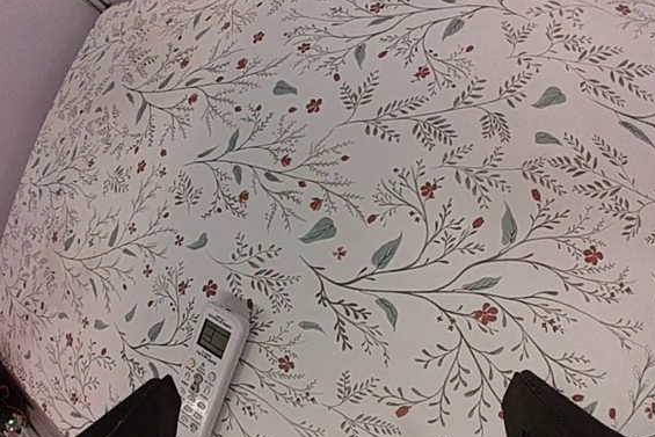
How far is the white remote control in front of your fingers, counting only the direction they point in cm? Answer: 16.5 centimetres
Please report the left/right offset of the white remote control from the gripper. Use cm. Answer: left: 10.1 centimetres
